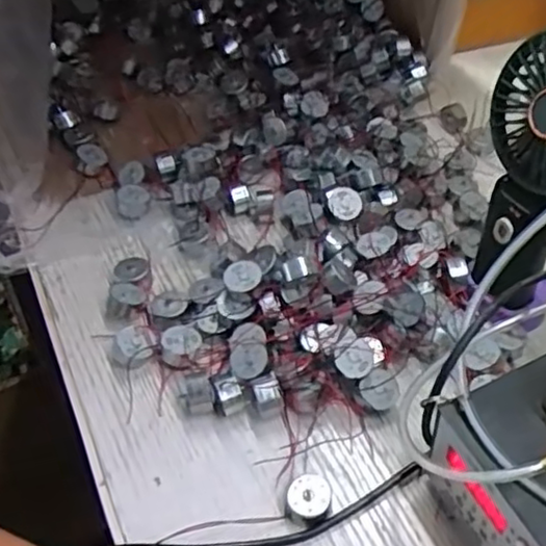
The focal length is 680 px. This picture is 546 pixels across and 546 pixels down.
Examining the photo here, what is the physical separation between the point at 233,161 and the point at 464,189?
17.8cm

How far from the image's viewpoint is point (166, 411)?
15.90 inches

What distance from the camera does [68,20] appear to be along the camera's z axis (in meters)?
0.611

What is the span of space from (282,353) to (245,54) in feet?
1.046

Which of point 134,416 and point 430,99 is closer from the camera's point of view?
point 134,416

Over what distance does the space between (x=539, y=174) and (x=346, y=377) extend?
0.156 m

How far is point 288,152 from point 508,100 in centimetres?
20.0

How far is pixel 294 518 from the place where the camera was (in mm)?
356

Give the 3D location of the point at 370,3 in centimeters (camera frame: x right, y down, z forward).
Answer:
(9.2, -24.9, 61.5)

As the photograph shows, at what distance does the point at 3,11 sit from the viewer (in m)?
0.429

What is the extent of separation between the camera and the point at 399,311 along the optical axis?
0.406 m

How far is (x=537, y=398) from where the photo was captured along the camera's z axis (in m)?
0.315

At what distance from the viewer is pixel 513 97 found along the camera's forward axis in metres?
0.376

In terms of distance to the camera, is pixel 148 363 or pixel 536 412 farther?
pixel 148 363

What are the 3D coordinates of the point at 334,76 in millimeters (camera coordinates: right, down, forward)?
(57, -174, 592)

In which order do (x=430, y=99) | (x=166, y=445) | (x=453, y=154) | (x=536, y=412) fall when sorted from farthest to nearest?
(x=430, y=99)
(x=453, y=154)
(x=166, y=445)
(x=536, y=412)

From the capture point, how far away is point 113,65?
0.626m

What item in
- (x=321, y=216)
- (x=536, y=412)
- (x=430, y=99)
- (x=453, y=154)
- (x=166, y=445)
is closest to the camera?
(x=536, y=412)

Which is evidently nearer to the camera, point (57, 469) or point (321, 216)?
point (321, 216)

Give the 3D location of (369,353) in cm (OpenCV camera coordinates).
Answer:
(5.7, 4.5, 38.2)

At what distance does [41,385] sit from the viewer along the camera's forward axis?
0.532 metres

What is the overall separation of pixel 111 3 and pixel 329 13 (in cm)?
19.9

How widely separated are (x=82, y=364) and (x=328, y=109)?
28.8cm
